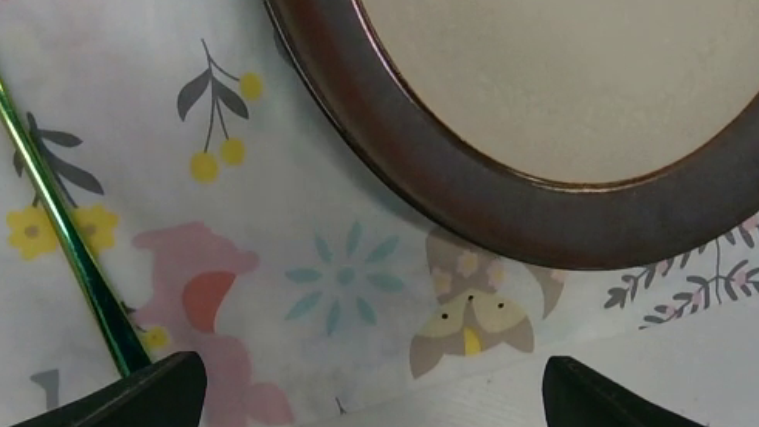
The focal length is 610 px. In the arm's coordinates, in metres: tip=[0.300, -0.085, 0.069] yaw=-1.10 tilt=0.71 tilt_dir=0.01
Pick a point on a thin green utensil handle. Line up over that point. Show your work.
Thin green utensil handle: at (42, 181)
Where the gripper would land: (321, 311)
Gap right in the picture ≈ -0.075 m
Gap up in the picture ≈ 0.044 m
Picture right, in the arm's axes = (cos(yaw), sin(yaw)) = (cos(-1.10), sin(-1.10)) = (0.454, -0.891)
Picture up, in the arm's axes = (-sin(yaw), cos(yaw)) = (0.891, 0.454)
Move = gap right × picture right + gap up × picture up = -0.075 × (0.454, -0.891) + 0.044 × (0.891, 0.454) = (0.005, 0.087) m
Target = tip + move = (0.300, -0.085) + (0.005, 0.087) = (0.305, 0.002) m
Distance to move = √(0.005² + 0.087²) = 0.087 m
Lined up before the move (within 0.02 m)? 0.087 ≥ 0.02, so no
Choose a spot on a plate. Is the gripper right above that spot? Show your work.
Plate: at (588, 73)
Where the gripper would land: (321, 311)
Gap right in the picture ≈ 0.092 m
Gap up in the picture ≈ 0.077 m
Picture right, in the arm's axes = (cos(yaw), sin(yaw)) = (cos(-1.10), sin(-1.10)) = (0.454, -0.891)
Picture up, in the arm's axes = (-sin(yaw), cos(yaw)) = (0.891, 0.454)
Move = gap right × picture right + gap up × picture up = 0.092 × (0.454, -0.891) + 0.077 × (0.891, 0.454) = (0.110, -0.047) m
Target = tip + move = (0.300, -0.085) + (0.110, -0.047) = (0.410, -0.132) m
Distance to move = √(0.110² + (-0.047)²) = 0.120 m
Lined up (within 0.02 m)? 0.120 ≥ 0.02, so no
